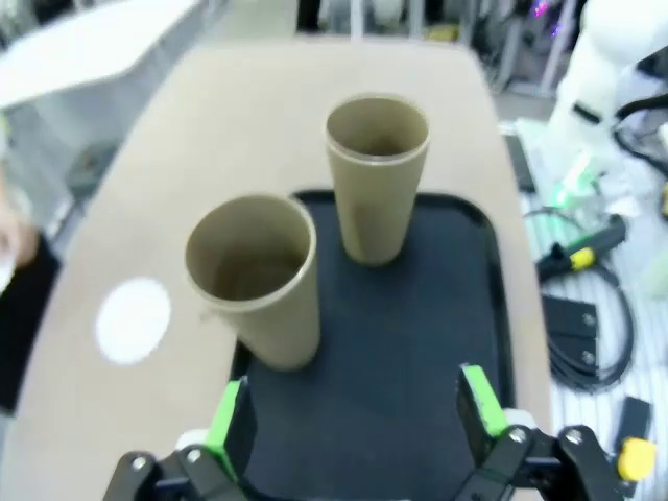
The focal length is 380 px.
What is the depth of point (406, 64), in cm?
61.3
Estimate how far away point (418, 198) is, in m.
0.436
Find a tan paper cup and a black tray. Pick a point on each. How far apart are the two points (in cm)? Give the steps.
Tan paper cup: pixel (377, 133), depth ≈ 33.0 cm
Black tray: pixel (360, 425), depth ≈ 31.6 cm
Difference in the image plane ≈ 26.2 cm
Depth difference = 33.0 − 31.6 = 1.4 cm
Distance = √(difference in the image plane² + depth difference²) = √(26.2² + 1.4²) = 26.2 cm
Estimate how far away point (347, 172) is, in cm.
28.1
